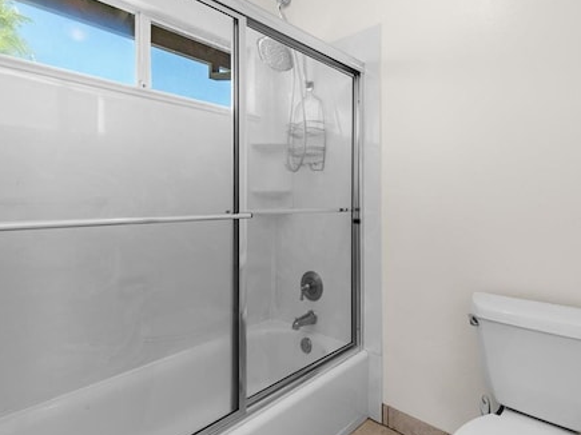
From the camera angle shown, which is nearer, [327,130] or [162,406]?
[162,406]

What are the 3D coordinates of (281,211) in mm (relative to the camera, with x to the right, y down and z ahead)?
(-29, -30, 1574)

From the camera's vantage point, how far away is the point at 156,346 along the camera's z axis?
62.5 inches

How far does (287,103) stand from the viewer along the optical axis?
1.59 m

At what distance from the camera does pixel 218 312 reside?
1.47m

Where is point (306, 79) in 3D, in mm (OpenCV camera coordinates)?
(88, -666, 1625)

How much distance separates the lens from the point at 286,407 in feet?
4.40

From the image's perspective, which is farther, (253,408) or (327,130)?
(327,130)

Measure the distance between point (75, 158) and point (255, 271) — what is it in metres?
0.79

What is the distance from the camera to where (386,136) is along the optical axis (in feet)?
5.23

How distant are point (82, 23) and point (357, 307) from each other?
1658mm

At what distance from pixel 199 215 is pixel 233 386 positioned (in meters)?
0.65

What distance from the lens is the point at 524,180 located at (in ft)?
3.85

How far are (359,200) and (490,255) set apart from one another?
68 centimetres

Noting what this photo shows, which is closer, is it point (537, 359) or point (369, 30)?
point (537, 359)

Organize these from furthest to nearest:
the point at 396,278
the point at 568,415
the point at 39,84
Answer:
the point at 396,278 > the point at 39,84 > the point at 568,415

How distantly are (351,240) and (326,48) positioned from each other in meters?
0.95

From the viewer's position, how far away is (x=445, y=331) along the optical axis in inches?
55.9

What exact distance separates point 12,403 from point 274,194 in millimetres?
1188

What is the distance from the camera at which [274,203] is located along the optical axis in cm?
158

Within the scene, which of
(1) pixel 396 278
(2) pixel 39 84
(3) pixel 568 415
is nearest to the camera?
(3) pixel 568 415

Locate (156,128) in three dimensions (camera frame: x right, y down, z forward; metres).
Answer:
(-0.53, -0.37, 1.47)

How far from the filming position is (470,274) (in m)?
1.33
